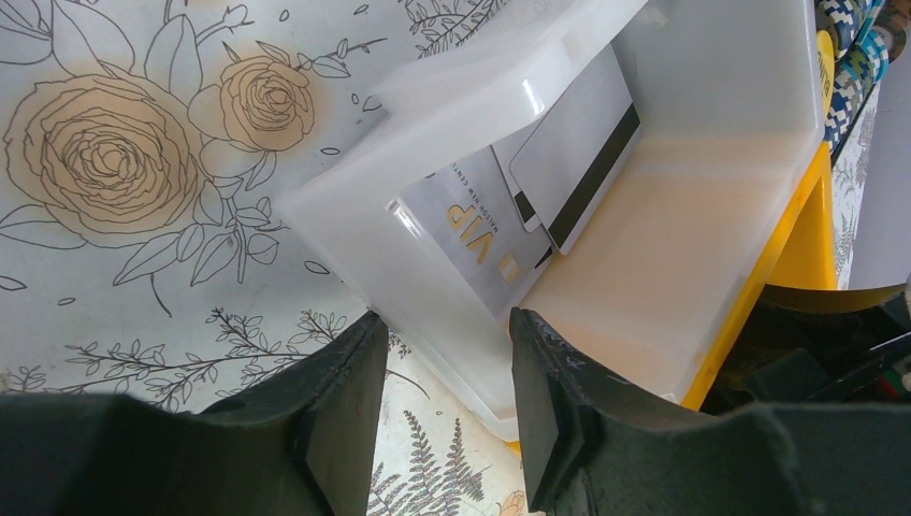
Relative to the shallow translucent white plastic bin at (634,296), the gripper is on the left.
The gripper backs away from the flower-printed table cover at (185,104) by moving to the right.
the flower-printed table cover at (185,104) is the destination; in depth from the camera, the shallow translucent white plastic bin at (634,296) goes closer
